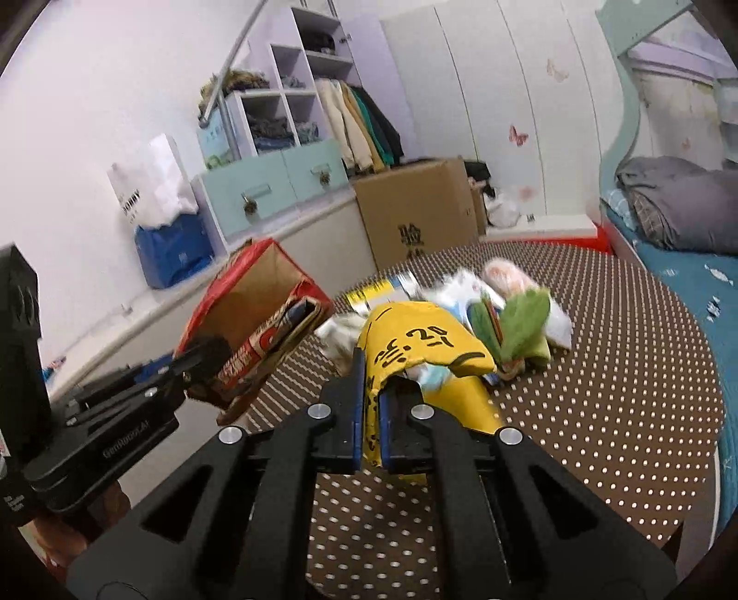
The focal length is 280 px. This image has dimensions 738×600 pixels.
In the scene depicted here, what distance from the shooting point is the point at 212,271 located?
74.2 cm

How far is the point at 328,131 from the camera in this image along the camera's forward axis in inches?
49.78

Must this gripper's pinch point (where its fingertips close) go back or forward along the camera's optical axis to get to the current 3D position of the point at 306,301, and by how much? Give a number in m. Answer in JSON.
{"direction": "forward", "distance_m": 0.032}

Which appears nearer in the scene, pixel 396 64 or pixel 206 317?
pixel 206 317

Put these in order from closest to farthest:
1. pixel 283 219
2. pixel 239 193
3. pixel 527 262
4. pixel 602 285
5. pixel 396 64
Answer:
pixel 602 285 < pixel 527 262 < pixel 239 193 < pixel 283 219 < pixel 396 64

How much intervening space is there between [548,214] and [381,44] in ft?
4.86

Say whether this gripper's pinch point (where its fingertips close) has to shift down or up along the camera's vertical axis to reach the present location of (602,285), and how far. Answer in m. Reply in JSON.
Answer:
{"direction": "up", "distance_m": 0.036}

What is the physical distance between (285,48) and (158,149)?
0.84m

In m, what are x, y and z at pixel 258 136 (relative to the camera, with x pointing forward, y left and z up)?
(0.941, 0.435, 0.578)

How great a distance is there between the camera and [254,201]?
2.951 feet

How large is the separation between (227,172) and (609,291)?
1049 millimetres

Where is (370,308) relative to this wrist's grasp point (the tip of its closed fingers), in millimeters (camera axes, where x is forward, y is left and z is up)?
(230, 2, 8)

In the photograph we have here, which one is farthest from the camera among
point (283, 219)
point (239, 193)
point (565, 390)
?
point (283, 219)

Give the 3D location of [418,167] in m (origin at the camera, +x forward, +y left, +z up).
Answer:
(1.117, -0.200, 0.496)

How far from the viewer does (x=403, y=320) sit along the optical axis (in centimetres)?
12.0

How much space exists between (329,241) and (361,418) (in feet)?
3.57

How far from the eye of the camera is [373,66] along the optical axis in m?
1.41

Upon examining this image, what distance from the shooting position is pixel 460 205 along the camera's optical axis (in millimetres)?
1092

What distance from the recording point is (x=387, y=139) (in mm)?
1378

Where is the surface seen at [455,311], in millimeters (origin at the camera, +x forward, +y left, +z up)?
(274, -85, -26)

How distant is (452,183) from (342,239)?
512 millimetres

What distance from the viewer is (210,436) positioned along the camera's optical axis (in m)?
0.66

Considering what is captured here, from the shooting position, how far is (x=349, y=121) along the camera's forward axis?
1.25 meters

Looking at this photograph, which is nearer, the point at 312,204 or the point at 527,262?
the point at 527,262

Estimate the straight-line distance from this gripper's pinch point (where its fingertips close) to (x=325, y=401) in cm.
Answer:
4.5

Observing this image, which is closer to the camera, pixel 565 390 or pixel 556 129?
pixel 565 390

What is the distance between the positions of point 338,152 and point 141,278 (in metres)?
1.06
